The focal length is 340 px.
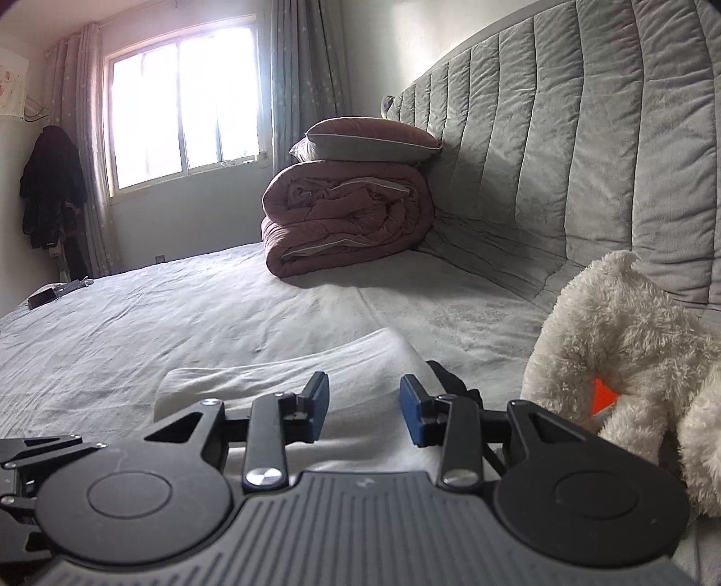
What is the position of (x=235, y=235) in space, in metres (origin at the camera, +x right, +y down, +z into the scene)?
(-0.938, -0.479, 2.325)

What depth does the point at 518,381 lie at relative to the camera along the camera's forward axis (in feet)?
1.154

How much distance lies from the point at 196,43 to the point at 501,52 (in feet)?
8.499

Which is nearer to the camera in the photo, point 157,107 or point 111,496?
point 111,496

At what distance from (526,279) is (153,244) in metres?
2.525

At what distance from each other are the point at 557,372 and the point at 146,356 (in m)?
0.616

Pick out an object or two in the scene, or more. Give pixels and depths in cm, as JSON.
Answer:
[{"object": "fluffy cream plush toy", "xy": [631, 356], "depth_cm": 20.0}]

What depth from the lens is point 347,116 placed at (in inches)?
87.07

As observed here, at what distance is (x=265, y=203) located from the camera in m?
0.879

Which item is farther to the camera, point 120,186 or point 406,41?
point 120,186

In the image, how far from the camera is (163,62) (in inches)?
72.92

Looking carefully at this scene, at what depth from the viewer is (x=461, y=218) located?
83.1cm

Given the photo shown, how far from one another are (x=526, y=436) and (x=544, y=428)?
0.011 meters

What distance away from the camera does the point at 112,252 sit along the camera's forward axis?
6.688ft

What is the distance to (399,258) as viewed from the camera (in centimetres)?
90.2

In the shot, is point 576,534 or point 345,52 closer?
point 576,534

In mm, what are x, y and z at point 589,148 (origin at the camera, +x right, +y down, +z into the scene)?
(358, -241, 404)

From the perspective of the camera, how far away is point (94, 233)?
1.910 metres
